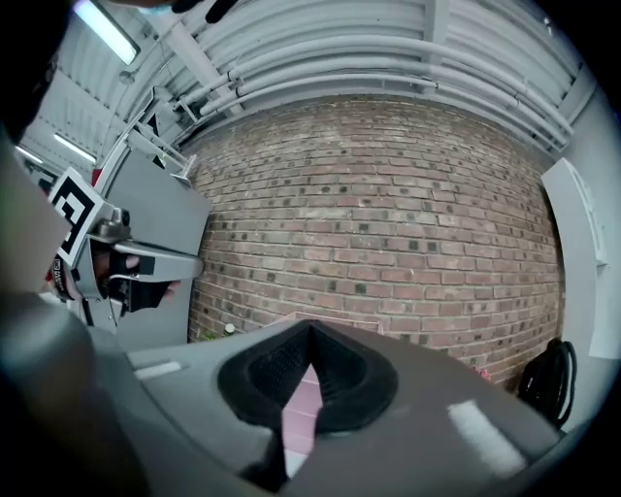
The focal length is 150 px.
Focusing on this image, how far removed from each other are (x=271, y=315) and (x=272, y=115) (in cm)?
139.8

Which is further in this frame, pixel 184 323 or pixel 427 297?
pixel 184 323

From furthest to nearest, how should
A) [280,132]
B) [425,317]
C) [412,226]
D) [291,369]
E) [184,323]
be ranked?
[280,132] → [184,323] → [412,226] → [425,317] → [291,369]

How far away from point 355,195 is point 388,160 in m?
0.266

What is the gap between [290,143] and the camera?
0.768 meters

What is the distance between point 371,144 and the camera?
633mm

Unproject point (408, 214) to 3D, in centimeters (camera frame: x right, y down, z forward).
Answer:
(40.0, -14.1, 51.9)

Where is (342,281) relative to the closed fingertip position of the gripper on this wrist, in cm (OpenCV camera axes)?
(13.0, 6.6, 42.5)

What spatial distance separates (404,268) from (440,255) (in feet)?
0.534

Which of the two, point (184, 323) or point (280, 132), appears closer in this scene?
point (184, 323)

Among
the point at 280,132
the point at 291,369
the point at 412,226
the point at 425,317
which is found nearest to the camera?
the point at 291,369

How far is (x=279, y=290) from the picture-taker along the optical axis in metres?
0.584

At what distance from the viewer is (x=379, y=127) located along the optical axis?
64.6 cm

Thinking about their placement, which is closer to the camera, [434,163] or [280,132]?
[434,163]

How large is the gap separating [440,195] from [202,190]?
1.429 m

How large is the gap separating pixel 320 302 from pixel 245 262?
1.283ft

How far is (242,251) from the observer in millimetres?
673

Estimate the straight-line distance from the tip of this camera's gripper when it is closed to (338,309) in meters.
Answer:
0.455

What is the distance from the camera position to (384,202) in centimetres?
55.3

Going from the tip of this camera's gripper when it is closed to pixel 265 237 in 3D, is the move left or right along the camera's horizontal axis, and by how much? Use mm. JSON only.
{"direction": "left", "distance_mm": 194}

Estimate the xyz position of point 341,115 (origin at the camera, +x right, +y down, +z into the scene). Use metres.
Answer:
(0.206, -0.863, 0.738)

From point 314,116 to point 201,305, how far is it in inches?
53.61

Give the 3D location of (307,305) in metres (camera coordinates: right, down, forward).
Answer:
(-0.007, 0.217, 0.545)

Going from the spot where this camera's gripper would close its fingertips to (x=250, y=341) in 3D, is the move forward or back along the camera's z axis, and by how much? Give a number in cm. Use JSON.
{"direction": "back", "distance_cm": 4.1}

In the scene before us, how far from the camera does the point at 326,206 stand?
0.615m

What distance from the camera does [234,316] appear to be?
2.004ft

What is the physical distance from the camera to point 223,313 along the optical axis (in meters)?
0.629
